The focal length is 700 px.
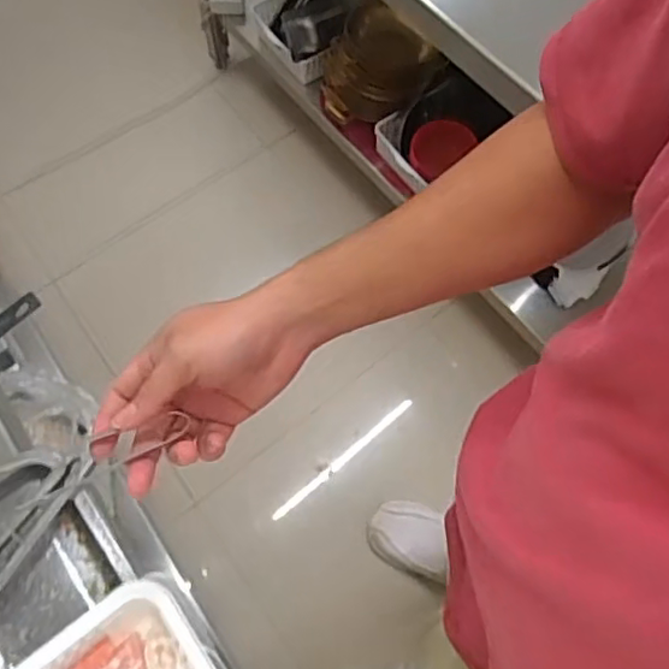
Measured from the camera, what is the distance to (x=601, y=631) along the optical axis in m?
0.30

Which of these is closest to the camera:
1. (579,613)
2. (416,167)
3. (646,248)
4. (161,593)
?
(646,248)

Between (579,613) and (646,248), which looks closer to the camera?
(646,248)

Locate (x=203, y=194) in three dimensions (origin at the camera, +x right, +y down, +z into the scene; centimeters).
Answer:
(-35.0, -39.1, 182.6)

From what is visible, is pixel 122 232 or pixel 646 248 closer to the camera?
pixel 646 248

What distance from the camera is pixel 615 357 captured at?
29.1 centimetres

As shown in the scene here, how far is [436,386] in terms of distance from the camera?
5.740 feet

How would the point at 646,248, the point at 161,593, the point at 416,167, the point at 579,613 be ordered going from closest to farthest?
1. the point at 646,248
2. the point at 579,613
3. the point at 161,593
4. the point at 416,167

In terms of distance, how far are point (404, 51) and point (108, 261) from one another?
0.94 metres

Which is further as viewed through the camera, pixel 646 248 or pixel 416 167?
pixel 416 167

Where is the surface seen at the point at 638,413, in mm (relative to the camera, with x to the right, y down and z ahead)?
(118, 27, 282)

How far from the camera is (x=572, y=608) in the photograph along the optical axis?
32.2 centimetres

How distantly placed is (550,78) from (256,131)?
4.881 feet

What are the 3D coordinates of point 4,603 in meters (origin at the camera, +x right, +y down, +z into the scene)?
(-0.281, 0.218, 0.644)

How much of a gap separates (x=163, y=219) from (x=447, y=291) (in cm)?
146.7

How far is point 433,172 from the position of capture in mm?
1322

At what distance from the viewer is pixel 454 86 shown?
51.61 inches

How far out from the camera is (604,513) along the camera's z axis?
12.02 inches

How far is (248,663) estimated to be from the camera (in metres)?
1.44

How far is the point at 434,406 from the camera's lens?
1756mm

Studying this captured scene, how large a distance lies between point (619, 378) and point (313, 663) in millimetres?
1340

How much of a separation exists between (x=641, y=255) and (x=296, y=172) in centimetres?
167.9

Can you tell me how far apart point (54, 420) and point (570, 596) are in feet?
2.58
